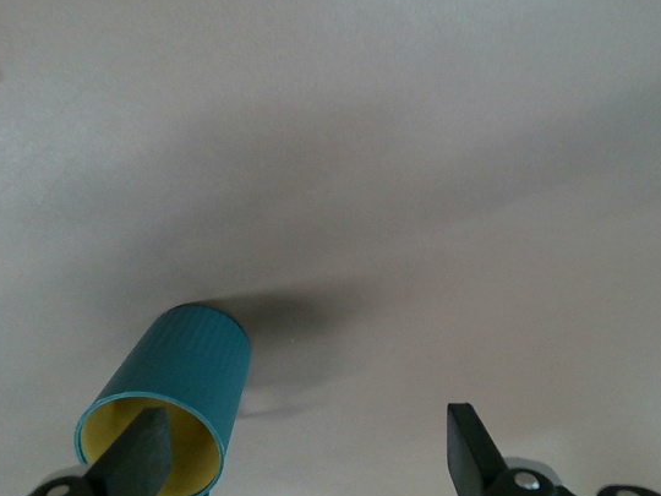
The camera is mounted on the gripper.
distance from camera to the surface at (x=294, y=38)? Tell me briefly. The depth is 26.3 cm.
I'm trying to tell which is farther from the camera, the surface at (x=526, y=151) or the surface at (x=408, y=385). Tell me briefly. I'd go with the surface at (x=408, y=385).
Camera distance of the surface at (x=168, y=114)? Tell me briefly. It's roughly 28.1 cm from the lens.
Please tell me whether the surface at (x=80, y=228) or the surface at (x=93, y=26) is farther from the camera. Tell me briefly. The farther one is the surface at (x=80, y=228).
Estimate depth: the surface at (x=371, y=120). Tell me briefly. 27.8 cm.
